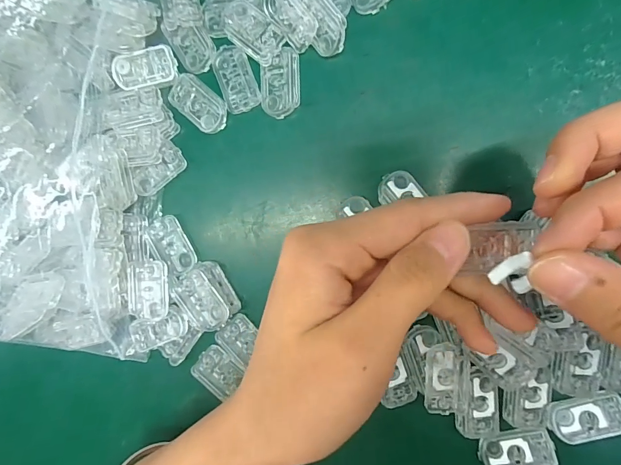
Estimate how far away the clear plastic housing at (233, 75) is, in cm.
20.6
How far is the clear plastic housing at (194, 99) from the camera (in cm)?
21.0
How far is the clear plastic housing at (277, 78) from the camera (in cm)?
20.4
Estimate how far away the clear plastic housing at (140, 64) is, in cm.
20.9
